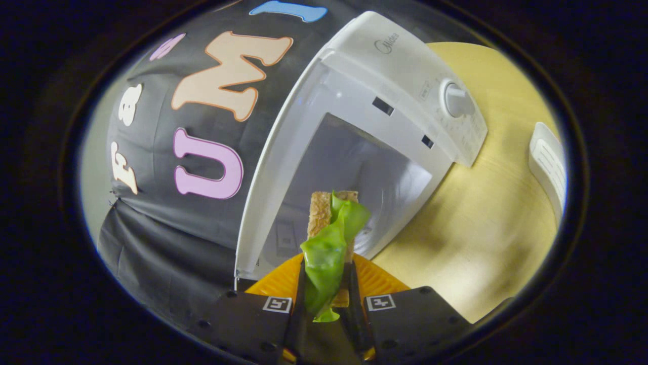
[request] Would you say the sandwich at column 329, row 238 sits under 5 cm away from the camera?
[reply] No.
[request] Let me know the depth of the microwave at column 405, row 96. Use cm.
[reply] 9.8
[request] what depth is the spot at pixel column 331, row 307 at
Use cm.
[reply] 8.9
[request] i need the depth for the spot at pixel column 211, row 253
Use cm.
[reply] 63.2
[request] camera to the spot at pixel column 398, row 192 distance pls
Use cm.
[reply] 24.6
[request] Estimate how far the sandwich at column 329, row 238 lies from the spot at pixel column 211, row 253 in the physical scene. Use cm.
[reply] 87.2
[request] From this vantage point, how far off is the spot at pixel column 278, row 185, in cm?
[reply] 14.3
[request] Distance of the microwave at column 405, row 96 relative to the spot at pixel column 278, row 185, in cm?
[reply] 14.0
